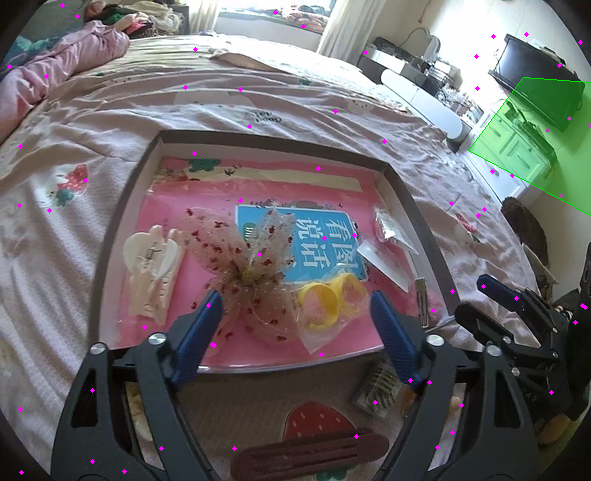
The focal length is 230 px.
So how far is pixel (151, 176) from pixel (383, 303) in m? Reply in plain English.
Straight-line distance, pixel (151, 176) to pixel (383, 303): 0.23 metres.
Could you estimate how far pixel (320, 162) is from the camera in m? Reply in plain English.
The image puts pixel (320, 162) at a depth of 0.28 metres.
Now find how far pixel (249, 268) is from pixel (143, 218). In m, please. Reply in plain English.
From pixel (143, 218) to pixel (249, 268) it is 0.11 metres.
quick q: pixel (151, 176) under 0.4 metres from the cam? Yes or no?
Yes.
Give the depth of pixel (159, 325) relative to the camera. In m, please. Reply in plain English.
The z-distance from the camera to pixel (159, 325) is 0.12 metres.
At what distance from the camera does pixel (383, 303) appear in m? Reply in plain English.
Measured from the camera, pixel (383, 303) is 0.10 metres away.
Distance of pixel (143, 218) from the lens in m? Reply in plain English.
From the viewpoint of this photo, pixel (143, 218) is 0.17 metres away.
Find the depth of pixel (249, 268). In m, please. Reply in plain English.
The depth at pixel (249, 268) is 0.15 metres.
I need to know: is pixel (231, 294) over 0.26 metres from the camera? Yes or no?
No.
